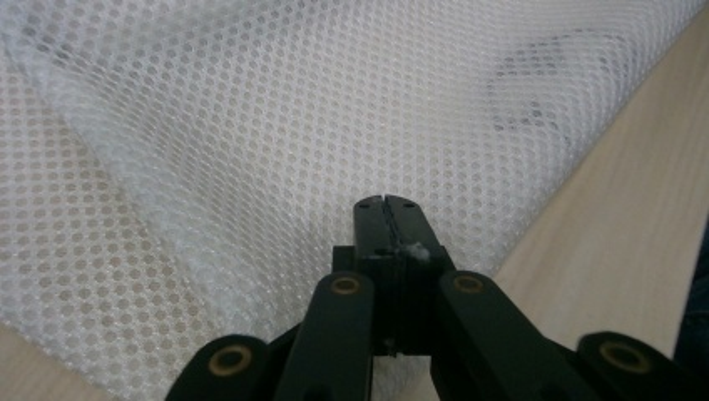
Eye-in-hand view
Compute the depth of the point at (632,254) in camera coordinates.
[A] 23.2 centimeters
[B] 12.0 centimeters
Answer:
B
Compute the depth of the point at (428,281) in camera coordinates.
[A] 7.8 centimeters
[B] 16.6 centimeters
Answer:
A
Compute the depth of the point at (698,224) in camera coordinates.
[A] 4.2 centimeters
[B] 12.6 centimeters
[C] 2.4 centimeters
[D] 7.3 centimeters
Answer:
B
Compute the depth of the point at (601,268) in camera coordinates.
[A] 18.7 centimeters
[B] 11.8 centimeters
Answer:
B
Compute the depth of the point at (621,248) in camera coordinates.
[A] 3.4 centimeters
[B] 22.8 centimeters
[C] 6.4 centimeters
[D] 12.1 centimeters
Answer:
D
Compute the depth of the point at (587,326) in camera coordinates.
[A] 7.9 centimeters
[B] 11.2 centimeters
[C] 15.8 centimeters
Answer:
B
